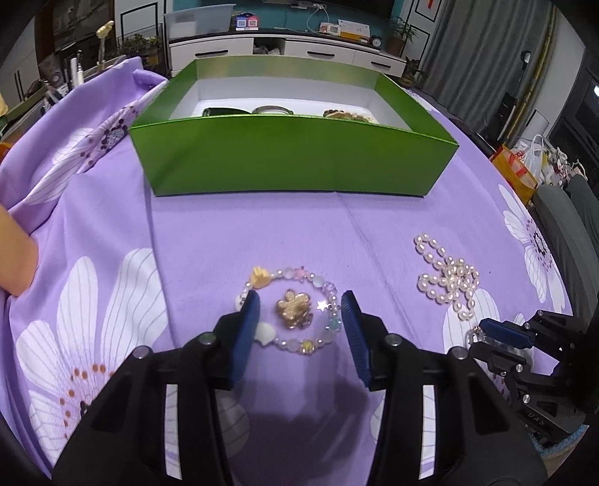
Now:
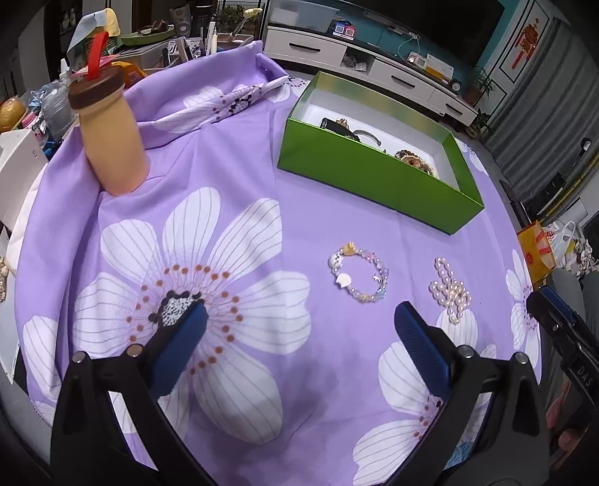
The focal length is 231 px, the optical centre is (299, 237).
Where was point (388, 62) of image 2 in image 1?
[300, 39]
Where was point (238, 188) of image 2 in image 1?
[105, 247]
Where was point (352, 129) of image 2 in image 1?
[252, 108]
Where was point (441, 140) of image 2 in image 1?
[372, 84]
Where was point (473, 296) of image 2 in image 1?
[479, 268]
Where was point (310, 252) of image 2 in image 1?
[214, 308]
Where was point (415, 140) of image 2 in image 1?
[341, 95]
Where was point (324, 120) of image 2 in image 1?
[206, 110]
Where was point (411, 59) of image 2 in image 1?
[323, 29]
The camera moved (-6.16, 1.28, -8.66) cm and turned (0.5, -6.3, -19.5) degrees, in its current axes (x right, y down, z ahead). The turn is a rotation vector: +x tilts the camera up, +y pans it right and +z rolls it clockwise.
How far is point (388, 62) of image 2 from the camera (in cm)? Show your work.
Match in image 1: (300, 39)
Lens distortion: too large to triangulate
Depth ≈ 129.9 cm
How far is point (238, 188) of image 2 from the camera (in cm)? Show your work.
Match in image 1: (105, 247)
Lens distortion: too large to triangulate
Depth ≈ 22.7 cm
